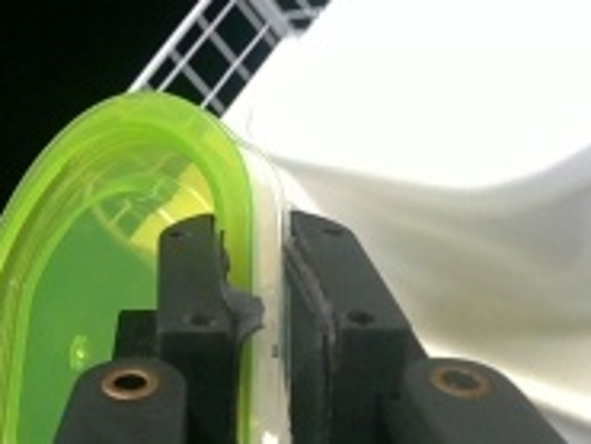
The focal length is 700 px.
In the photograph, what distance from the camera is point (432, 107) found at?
0.602ft

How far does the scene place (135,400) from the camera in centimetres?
6.7

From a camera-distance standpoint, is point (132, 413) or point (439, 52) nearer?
point (132, 413)

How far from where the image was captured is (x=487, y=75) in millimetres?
179

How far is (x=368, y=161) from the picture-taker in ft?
0.60

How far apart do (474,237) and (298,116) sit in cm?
6.7

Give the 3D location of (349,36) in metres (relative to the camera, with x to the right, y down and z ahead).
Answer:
(0.017, -0.060, 0.231)

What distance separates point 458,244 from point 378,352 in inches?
4.50

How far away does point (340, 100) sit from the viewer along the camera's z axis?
209 millimetres

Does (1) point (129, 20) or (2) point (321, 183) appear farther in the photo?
(1) point (129, 20)

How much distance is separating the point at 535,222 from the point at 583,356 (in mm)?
48

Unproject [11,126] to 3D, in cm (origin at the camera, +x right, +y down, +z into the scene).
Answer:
(-47.7, -16.2, 111.5)

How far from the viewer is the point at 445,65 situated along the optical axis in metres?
0.19

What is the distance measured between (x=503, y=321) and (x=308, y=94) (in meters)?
0.09

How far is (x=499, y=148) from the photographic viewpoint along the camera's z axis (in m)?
0.16

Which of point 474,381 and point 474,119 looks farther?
point 474,119

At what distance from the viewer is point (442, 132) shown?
0.575ft
